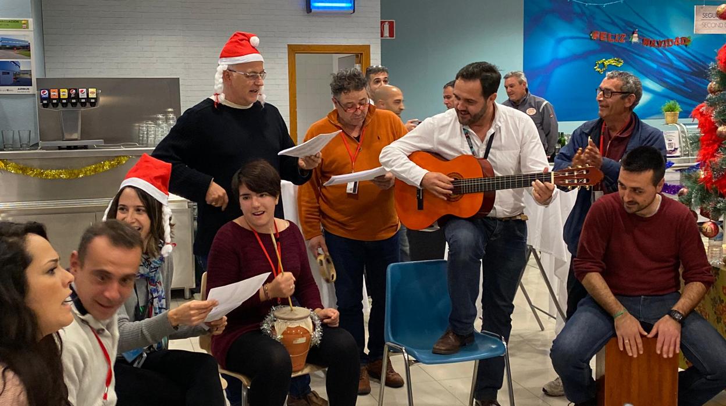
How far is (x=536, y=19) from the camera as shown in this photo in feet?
35.5

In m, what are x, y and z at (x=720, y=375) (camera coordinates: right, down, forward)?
(1.51, 0.73, 2.99)

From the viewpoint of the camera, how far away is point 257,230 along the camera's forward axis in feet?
9.82

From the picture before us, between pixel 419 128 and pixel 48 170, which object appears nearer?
pixel 419 128

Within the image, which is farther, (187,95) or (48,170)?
(187,95)

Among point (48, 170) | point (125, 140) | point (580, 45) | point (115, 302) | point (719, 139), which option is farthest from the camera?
point (580, 45)

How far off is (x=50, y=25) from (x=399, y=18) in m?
4.66

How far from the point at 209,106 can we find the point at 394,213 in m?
1.13

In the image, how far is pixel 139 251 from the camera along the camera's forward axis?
6.95ft

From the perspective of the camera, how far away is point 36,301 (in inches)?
62.1

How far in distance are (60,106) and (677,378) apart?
595cm

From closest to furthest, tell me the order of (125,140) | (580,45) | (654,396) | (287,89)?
1. (654,396)
2. (125,140)
3. (287,89)
4. (580,45)

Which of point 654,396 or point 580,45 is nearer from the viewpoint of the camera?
point 654,396

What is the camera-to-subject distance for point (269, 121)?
3504 mm

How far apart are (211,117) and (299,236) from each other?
0.75 metres

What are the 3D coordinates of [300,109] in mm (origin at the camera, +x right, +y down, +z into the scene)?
(-971, -1449, 11008)

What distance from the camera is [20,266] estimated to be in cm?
156

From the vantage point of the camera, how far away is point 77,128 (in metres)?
6.92

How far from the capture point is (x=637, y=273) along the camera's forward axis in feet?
10.4

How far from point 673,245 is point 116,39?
23.3 feet

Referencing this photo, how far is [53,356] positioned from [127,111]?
20.9ft

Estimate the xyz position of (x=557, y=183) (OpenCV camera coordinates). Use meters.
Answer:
(0.87, -0.09, 3.18)

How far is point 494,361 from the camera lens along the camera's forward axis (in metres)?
3.45
